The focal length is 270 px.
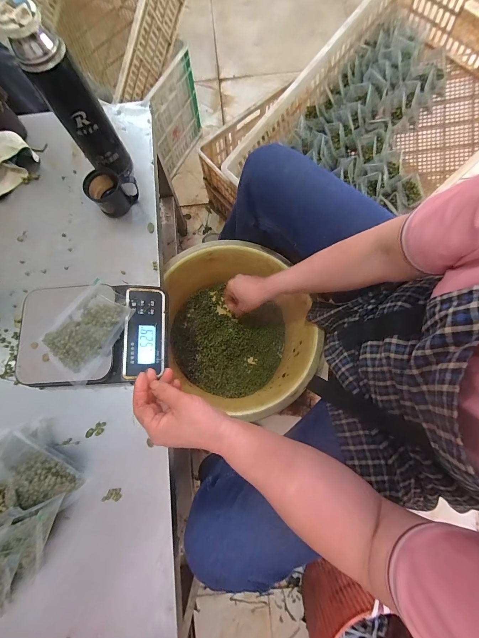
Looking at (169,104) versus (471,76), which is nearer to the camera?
(471,76)

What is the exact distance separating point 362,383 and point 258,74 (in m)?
1.448

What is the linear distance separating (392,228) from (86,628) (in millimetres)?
682

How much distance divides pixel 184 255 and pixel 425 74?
2.462 ft

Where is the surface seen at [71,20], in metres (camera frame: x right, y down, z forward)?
(-0.589, -1.050, 0.960)

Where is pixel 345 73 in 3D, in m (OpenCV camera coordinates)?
(0.278, -0.645, 0.719)

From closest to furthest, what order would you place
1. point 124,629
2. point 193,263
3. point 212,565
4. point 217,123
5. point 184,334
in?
1. point 212,565
2. point 124,629
3. point 193,263
4. point 184,334
5. point 217,123

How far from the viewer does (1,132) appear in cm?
51.6

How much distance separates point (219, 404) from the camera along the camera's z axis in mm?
562

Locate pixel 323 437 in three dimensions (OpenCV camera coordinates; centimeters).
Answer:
(13.3, 18.8, 43.2)

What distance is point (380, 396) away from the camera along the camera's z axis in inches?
14.75

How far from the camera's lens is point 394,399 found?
36.4 centimetres

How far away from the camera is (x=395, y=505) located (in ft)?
1.058

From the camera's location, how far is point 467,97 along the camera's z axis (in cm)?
72.6

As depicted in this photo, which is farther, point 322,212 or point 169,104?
point 169,104

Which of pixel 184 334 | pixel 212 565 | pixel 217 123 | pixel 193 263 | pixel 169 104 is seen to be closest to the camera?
pixel 212 565

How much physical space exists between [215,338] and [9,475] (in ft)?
1.381

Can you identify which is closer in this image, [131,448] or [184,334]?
[131,448]

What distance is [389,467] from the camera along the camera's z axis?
379 mm

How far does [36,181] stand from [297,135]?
61.3 cm

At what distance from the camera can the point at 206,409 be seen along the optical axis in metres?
0.329

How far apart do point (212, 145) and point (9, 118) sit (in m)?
0.485

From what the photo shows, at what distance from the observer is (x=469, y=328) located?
22.9cm
